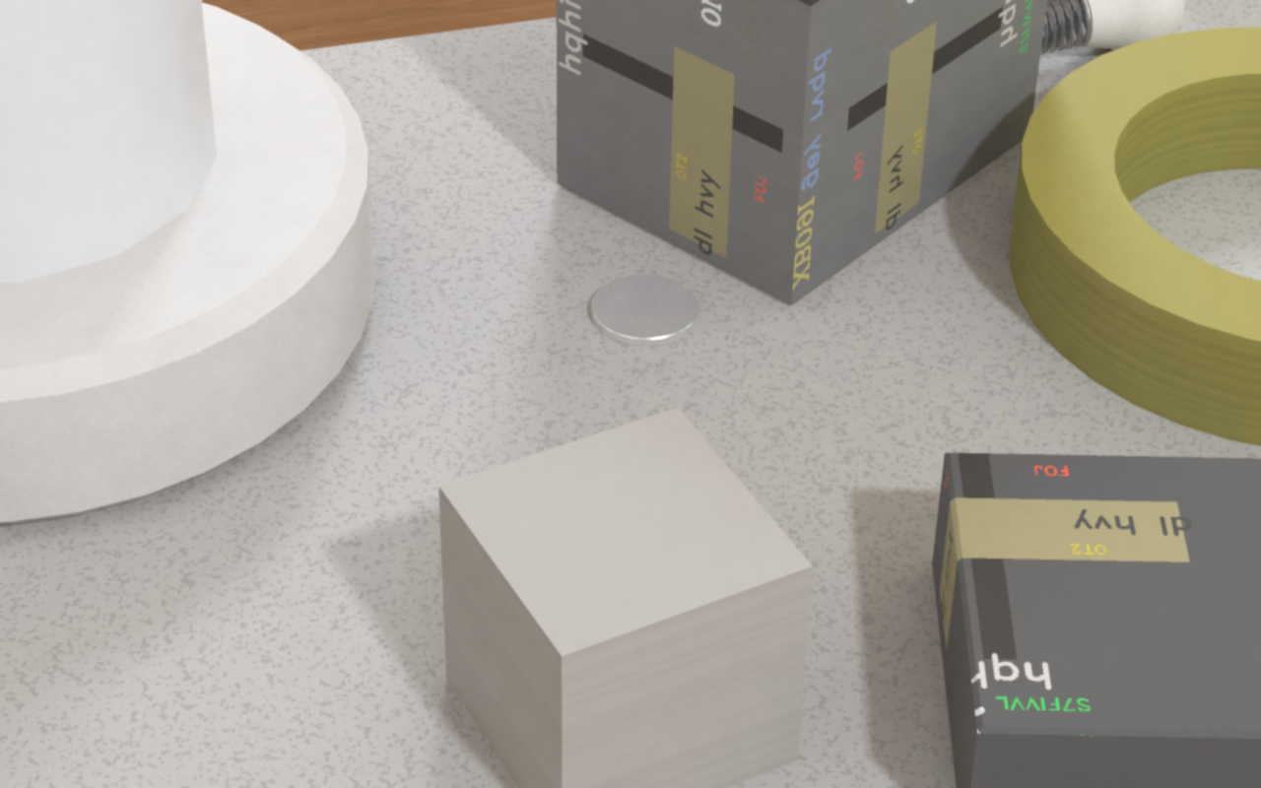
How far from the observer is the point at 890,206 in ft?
1.827

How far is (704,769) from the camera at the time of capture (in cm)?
43.8

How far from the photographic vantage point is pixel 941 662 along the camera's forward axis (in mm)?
467

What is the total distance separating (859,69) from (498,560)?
5.87 inches

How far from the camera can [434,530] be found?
1.612 ft

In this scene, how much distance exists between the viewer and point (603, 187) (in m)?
0.565

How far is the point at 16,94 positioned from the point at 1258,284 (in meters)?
0.229

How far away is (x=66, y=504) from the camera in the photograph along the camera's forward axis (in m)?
0.486

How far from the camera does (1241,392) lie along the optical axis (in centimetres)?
50.7

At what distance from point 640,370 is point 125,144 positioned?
108 mm

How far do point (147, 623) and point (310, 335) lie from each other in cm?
6.5

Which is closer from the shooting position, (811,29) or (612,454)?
(612,454)

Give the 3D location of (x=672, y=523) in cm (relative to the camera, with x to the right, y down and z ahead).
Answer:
(0.7, 2.0, 42.9)

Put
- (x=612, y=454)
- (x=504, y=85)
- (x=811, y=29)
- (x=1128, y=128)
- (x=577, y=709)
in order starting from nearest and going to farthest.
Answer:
(x=577, y=709) → (x=612, y=454) → (x=811, y=29) → (x=1128, y=128) → (x=504, y=85)

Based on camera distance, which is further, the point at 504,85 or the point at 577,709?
the point at 504,85

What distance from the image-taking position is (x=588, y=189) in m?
0.569

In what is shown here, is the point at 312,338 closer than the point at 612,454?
No

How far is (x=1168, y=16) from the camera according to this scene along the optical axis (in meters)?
0.607

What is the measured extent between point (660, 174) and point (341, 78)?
0.306 ft

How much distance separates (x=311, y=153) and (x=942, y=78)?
0.128 m

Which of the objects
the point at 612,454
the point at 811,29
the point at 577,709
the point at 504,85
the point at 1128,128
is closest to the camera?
the point at 577,709

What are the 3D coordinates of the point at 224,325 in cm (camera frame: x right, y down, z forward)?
(-7.2, -1.2, 48.4)

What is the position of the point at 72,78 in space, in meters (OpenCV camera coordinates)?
(-0.096, -0.054, 0.470)
